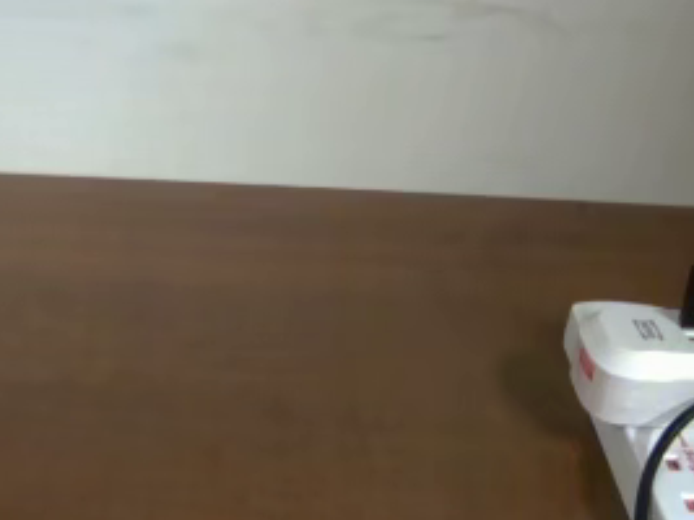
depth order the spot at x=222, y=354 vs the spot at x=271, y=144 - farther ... the spot at x=271, y=144
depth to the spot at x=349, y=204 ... 61.3 centimetres
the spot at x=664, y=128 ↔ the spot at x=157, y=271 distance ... 37.1 centimetres
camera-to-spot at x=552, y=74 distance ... 60.6 centimetres
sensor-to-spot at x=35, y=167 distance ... 62.0 centimetres
